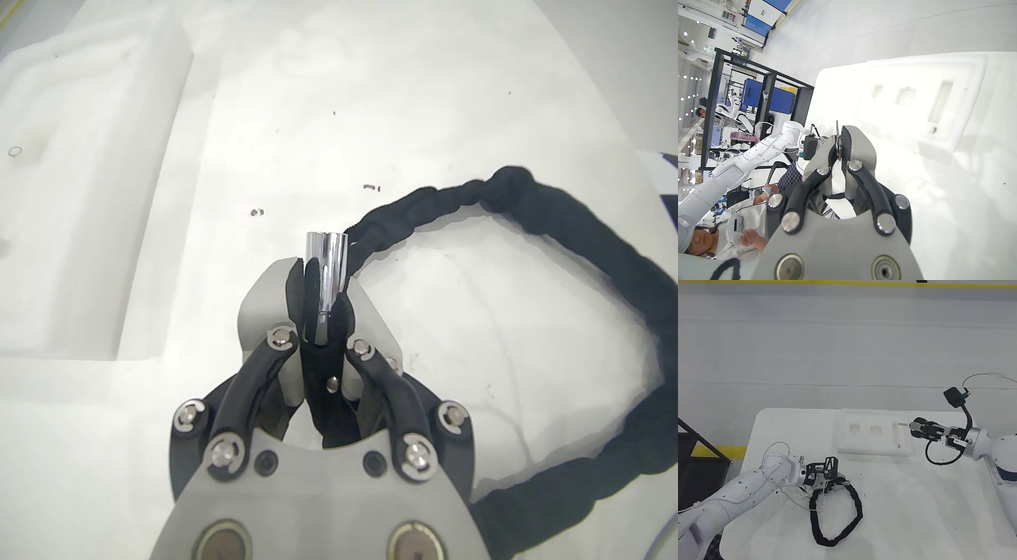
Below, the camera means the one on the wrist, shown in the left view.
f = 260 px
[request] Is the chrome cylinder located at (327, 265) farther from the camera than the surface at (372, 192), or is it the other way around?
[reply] It would be the surface at (372, 192).
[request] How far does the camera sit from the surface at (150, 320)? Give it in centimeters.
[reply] The depth is 15.7 cm.
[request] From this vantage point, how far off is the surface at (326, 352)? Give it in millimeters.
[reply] I'd say 104 mm.
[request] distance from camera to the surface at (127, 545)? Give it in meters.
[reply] 0.117 m or so.
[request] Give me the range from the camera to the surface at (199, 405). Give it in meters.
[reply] Depth: 0.071 m.
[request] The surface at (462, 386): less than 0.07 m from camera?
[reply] nope
